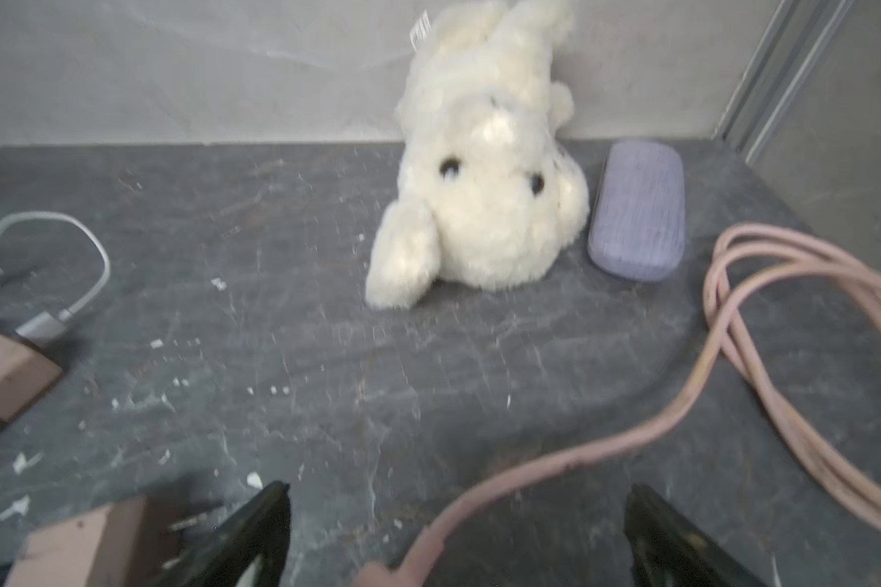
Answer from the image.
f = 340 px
> How much should the end effector move right or left, up or down, and forward or back to get to the white plush bear at (478, 173), in centimetres?
Right 0.7 cm, up 6.4 cm, forward 13.7 cm
> Euclidean distance, fingertips → the purple case at (638, 210), in centimetres?
~21.9 cm
